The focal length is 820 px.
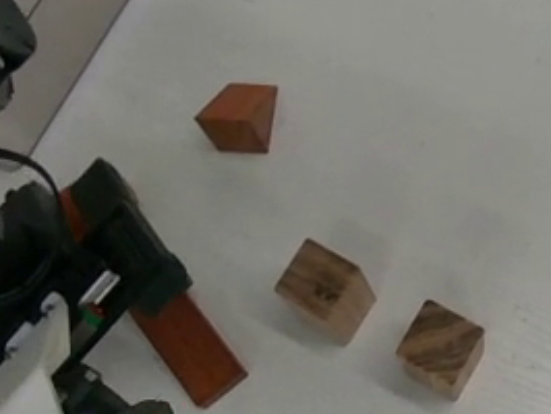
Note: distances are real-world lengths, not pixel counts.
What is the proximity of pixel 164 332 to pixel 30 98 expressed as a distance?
0.156 metres

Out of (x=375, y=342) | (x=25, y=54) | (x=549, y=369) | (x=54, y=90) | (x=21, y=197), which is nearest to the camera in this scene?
(x=25, y=54)

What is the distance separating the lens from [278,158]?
0.466m

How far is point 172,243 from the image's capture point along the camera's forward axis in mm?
463

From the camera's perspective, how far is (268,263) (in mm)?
446

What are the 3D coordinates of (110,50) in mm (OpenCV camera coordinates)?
(-94, -90, 516)

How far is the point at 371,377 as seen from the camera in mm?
411

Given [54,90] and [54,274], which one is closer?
[54,274]

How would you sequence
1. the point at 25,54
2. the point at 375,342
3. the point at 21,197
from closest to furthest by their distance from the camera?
the point at 25,54 < the point at 21,197 < the point at 375,342

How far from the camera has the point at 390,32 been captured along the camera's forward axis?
0.477m

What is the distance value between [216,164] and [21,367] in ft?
0.696

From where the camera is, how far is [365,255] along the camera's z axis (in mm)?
434

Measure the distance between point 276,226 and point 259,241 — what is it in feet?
0.039

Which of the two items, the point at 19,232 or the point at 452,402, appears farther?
the point at 452,402

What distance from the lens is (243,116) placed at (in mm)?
439

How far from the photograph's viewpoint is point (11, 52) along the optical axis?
0.855ft

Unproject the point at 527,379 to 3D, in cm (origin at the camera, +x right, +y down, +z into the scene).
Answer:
(12.6, 8.6, 39.1)

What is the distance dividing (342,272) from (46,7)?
8.88 inches

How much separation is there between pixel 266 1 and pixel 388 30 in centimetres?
7.6

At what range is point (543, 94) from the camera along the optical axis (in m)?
0.442

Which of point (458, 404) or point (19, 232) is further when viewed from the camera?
point (458, 404)

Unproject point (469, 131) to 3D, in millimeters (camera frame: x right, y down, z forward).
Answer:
(106, -41, 445)

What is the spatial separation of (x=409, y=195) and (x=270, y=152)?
82 mm
